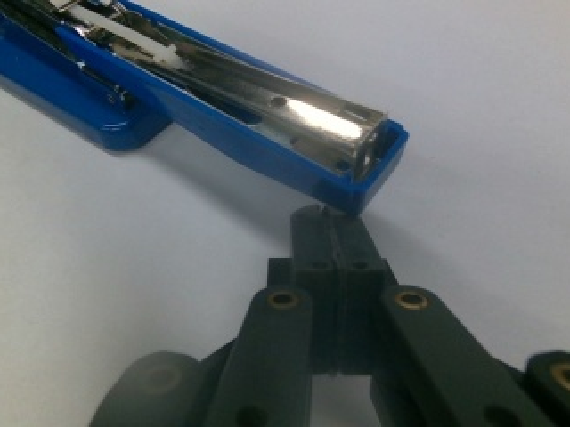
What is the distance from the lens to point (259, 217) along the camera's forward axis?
0.404ft

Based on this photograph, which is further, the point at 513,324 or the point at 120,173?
the point at 120,173

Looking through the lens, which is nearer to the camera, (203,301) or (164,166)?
(203,301)

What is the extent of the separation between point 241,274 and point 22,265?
0.07 m

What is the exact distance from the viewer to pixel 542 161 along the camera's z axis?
0.13 m

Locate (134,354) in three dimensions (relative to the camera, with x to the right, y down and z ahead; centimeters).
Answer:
(-4.0, 3.7, 10.2)

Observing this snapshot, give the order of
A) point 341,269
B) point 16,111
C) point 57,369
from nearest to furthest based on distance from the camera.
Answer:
1. point 341,269
2. point 57,369
3. point 16,111

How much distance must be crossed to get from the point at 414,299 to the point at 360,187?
0.03 m

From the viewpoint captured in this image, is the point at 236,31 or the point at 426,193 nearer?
the point at 426,193

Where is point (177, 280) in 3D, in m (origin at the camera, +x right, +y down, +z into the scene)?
(-0.031, 0.019, 0.113)

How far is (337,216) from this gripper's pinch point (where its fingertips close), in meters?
0.02

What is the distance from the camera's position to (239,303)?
0.357ft

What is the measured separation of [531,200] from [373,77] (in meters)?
0.07

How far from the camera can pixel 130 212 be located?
0.12 meters

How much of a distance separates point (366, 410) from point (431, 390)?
0.149ft

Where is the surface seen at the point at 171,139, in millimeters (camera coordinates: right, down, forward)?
(-41, -27, 141)

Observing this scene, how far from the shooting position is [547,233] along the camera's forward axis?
119 mm

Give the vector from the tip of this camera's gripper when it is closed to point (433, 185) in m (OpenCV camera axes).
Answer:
(0.040, -0.016, 0.017)

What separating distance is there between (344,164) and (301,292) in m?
0.03

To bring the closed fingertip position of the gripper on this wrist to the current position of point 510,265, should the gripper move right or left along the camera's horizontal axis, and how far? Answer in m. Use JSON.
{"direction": "right", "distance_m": 0.057}

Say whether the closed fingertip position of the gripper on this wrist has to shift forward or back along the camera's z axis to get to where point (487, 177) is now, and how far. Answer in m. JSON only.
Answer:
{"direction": "forward", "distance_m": 0.019}

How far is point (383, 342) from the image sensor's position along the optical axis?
0.07m

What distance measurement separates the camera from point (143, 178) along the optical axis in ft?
0.43

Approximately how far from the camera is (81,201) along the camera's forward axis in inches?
5.01

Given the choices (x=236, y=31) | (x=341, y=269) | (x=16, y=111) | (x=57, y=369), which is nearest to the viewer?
(x=341, y=269)

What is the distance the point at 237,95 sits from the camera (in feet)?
0.33
